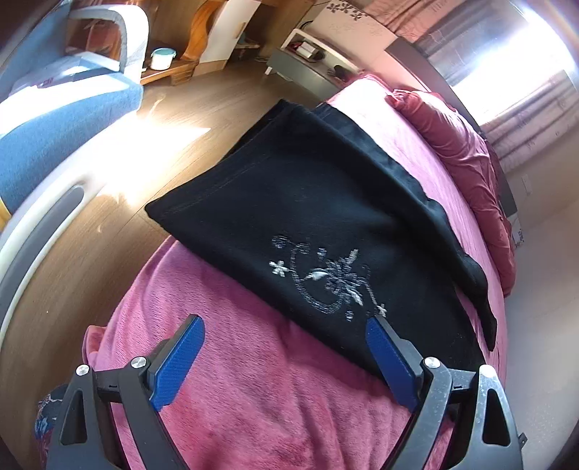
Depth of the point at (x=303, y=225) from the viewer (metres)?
0.189
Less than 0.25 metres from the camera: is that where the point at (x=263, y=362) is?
yes
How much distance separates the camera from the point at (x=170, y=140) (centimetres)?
67.5
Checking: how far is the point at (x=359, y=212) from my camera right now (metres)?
0.227
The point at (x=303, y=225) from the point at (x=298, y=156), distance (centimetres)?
9.1
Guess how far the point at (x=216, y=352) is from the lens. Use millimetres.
125
